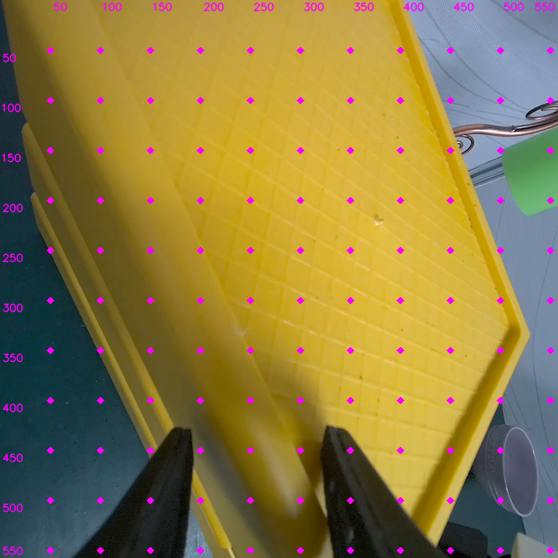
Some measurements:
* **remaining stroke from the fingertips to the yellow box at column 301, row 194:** 4.2cm
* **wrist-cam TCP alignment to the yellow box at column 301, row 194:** 1.3cm right, then 6.2cm up
